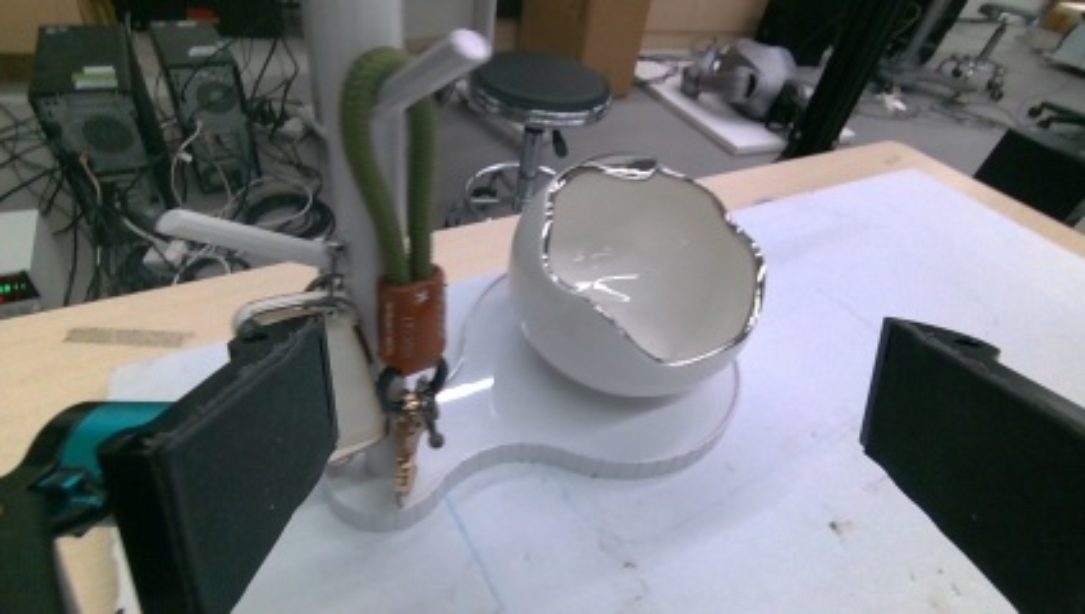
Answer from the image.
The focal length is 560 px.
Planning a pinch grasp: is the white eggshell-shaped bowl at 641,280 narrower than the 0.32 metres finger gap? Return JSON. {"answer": true}
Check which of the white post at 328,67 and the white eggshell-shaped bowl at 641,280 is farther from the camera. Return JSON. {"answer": "white eggshell-shaped bowl"}
